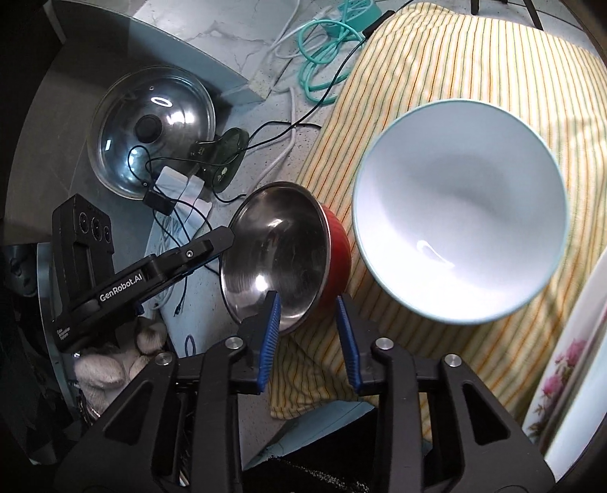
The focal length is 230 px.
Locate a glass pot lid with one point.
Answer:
(151, 132)

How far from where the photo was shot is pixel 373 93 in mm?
190

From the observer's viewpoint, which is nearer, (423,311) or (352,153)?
(423,311)

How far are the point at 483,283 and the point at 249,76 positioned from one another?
466 millimetres

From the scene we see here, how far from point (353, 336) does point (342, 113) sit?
21.0 centimetres

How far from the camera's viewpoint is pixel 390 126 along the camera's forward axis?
110mm

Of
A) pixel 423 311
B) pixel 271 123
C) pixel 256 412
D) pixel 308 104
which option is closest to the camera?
pixel 423 311

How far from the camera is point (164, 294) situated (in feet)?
1.59

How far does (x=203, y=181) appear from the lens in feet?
1.34

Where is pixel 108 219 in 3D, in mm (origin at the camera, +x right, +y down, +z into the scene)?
(-208, -22, 183)

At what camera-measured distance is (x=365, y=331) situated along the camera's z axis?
0.09 m

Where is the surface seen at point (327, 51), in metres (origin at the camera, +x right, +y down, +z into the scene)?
(0.036, -0.295, 0.277)

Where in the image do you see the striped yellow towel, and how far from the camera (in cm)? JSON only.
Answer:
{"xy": [455, 68], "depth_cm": 13.6}

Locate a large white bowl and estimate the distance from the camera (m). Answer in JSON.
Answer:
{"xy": [459, 212], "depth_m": 0.122}

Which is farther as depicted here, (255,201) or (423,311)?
(255,201)

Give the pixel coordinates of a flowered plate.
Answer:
(568, 359)

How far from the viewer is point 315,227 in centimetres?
17.3

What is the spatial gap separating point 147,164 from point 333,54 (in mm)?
389

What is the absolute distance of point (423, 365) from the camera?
0.07 metres

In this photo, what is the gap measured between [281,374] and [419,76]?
33.7 centimetres

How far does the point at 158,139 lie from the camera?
38.4 cm
